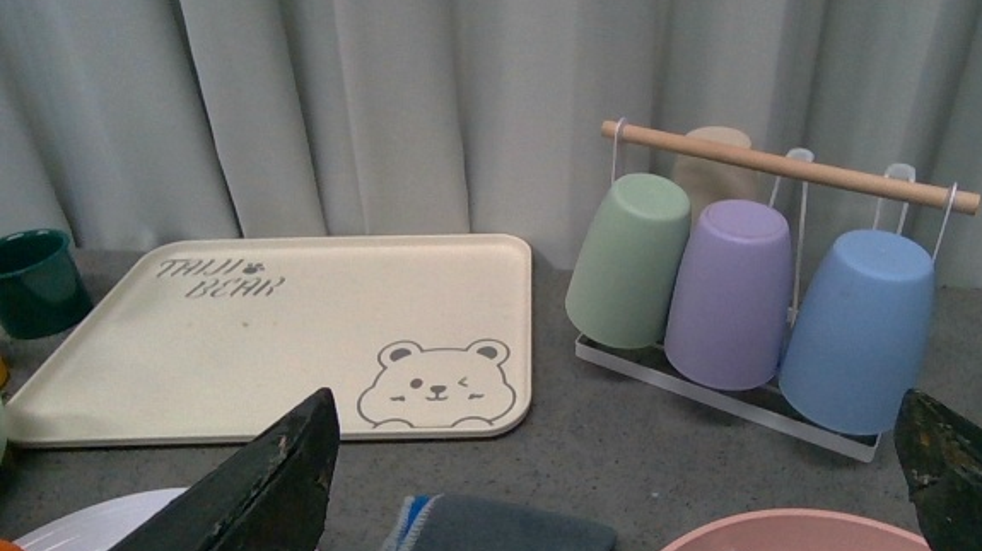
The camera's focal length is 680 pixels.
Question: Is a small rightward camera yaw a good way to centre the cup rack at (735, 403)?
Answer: yes

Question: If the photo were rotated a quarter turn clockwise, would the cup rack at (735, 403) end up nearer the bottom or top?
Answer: bottom

